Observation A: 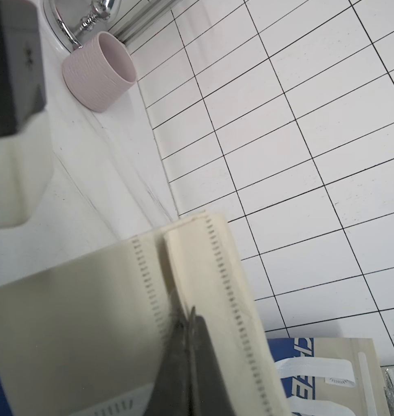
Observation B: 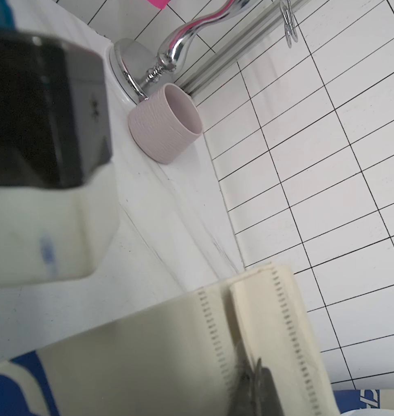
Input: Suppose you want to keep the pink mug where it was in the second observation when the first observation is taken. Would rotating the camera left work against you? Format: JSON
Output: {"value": "no"}
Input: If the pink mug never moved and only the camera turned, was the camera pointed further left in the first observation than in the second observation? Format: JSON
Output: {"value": "no"}
